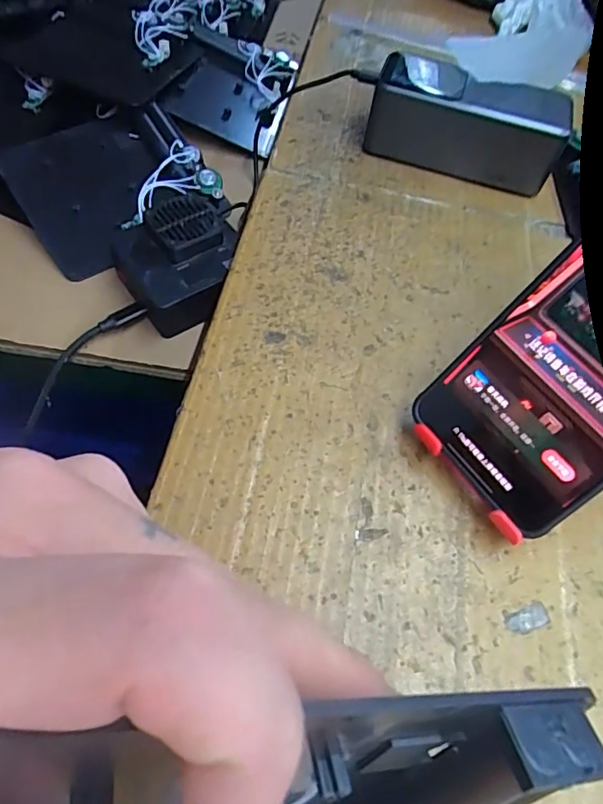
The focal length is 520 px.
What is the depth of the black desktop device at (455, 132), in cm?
35.7
